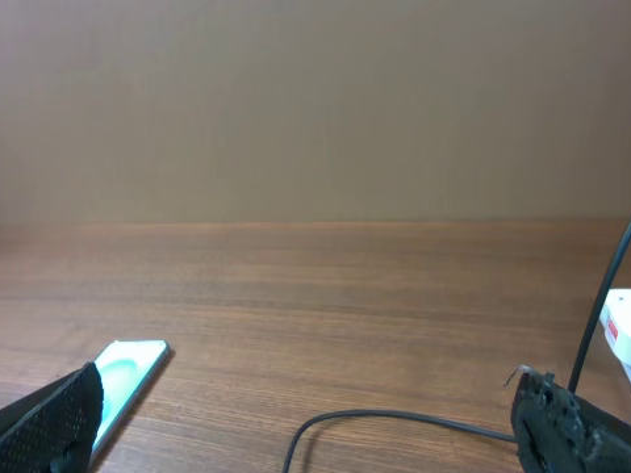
Find the distance between the surface at 442,126 and the camera. Tell me briefly.
Its depth is about 55.7 cm.
Less than 70 cm between the lens and the surface at 391,42?
Yes
How far is the surface at 65,347 from where the picture was taken? Tell me briefly.
Somewhere near 43.9 cm.
depth from camera for the surface at 339,291
Tell me briefly.
It's roughly 47.6 cm from the lens.
Please report the distance between the lens and the surface at 259,398. Tell me briefly.
It's about 34.5 cm away.
